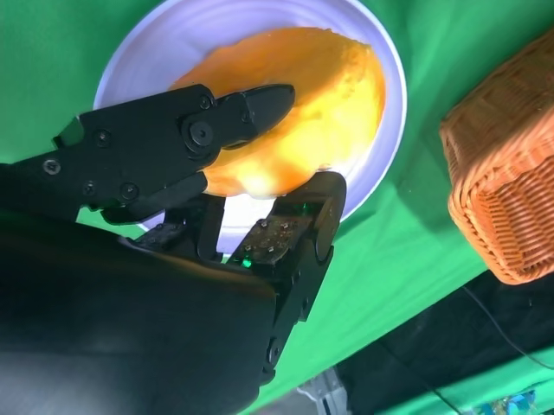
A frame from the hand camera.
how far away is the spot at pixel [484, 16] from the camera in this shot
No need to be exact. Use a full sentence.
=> Looking through the camera, the spot at pixel [484, 16] is about 216 mm away.
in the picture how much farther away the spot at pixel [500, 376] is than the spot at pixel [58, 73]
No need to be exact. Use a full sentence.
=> Taking the spot at pixel [58, 73] as the reference, the spot at pixel [500, 376] is farther away by 461 mm.
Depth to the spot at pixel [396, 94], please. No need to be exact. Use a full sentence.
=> The distance from the camera to the spot at pixel [396, 94] comes out to 226 mm.
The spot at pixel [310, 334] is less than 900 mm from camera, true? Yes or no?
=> Yes
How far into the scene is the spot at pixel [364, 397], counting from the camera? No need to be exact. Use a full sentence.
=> From the lens, the spot at pixel [364, 397] is about 750 mm away.
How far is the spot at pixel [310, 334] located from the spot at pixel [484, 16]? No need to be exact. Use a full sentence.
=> The direct distance between the spot at pixel [310, 334] and the spot at pixel [484, 16] works out to 383 mm.
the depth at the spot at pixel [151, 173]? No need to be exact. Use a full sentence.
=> The estimated depth of the spot at pixel [151, 173] from the camera is 75 mm.
